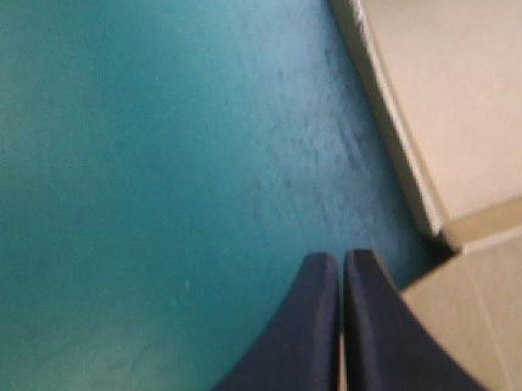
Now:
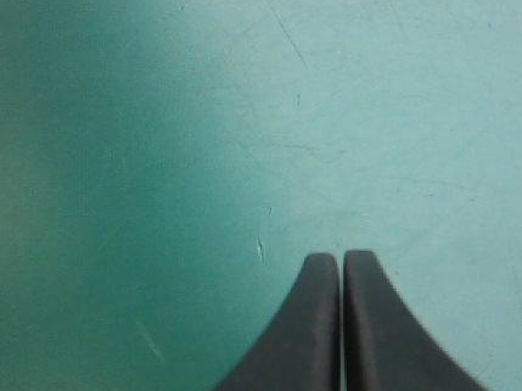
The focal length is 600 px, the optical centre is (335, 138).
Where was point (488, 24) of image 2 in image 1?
hidden
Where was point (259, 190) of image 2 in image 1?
out of view
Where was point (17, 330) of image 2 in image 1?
out of view
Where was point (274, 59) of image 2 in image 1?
hidden
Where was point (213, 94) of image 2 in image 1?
out of view
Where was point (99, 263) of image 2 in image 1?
out of view
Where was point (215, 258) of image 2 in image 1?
out of view
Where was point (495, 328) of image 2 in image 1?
out of view
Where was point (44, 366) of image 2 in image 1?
out of view
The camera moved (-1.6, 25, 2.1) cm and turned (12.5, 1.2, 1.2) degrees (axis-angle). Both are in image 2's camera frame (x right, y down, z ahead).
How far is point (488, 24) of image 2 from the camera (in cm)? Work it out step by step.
Same point in image 1: hidden, so can't triangulate
Estimated depth ≈ 29.5 cm
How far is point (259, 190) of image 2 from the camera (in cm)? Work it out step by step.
Same point in image 1: out of view, so can't triangulate
Estimated depth ≈ 26.2 cm
